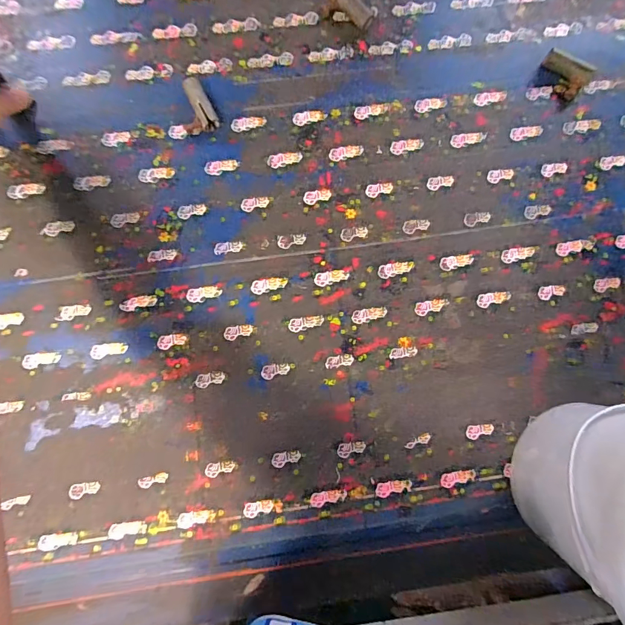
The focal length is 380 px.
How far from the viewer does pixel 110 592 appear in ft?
1.42

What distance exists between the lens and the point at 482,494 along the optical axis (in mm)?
452

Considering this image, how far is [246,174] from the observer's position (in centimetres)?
46.8

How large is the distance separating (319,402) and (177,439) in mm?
169

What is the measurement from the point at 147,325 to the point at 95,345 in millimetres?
63

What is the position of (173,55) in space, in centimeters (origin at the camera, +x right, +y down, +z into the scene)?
(-17.5, -32.3, 48.2)

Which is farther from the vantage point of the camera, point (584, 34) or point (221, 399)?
point (584, 34)

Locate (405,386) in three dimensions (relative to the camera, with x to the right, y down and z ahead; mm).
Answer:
(111, 88, 453)

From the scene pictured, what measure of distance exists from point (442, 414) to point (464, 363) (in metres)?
0.07

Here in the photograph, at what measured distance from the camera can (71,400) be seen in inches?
17.28

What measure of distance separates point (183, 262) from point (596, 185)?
525mm

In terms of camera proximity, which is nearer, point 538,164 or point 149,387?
point 149,387

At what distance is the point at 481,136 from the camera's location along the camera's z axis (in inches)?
19.12

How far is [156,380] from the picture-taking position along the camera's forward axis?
1.454ft

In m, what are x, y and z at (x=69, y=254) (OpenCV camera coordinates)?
(-0.289, -0.069, 0.455)

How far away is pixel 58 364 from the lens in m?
0.44

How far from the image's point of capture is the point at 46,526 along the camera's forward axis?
16.82 inches

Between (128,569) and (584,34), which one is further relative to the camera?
(584,34)

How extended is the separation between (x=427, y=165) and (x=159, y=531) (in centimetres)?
53.5

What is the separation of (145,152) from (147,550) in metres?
0.47

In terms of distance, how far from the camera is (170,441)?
0.44 meters
